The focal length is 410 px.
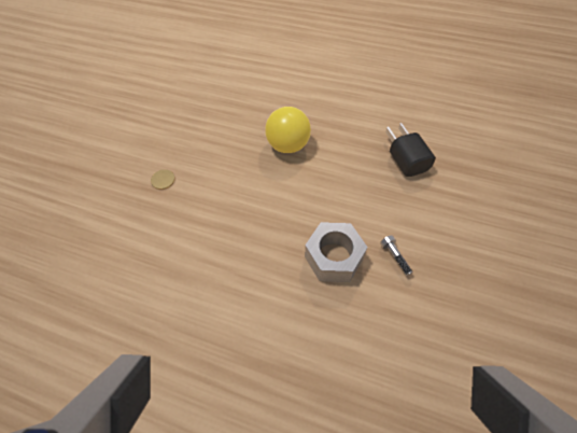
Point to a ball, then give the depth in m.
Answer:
(287, 129), 0.337 m

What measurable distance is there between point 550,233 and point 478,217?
0.173ft

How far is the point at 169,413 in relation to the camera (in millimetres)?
259

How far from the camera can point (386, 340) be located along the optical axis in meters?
0.283

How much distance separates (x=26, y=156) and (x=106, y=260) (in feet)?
0.477

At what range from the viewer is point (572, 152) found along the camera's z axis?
367 millimetres

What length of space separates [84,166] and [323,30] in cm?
29.4

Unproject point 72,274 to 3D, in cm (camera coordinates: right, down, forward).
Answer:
(-16.5, 4.4, 30.9)

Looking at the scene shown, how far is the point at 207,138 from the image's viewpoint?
0.379 m

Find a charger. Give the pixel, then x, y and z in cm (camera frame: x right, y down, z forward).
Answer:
(410, 152), at (10.0, -5.2, 34.0)

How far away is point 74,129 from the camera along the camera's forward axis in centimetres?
38.7

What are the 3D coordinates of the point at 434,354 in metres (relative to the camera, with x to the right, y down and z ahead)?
(0.096, 0.092, 0.278)

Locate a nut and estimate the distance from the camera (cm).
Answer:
(340, 238), 31.1 cm

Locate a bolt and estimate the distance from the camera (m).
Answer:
(395, 253), 0.307 m

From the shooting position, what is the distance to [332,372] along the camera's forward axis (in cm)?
27.2

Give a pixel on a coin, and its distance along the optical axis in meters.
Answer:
[163,179], 0.352 meters

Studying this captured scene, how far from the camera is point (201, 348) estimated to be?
11.02 inches

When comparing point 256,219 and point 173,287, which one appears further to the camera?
point 256,219

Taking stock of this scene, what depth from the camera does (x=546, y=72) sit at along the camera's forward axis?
0.420 meters

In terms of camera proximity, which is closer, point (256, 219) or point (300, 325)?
point (300, 325)

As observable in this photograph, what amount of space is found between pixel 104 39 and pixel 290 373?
417 millimetres
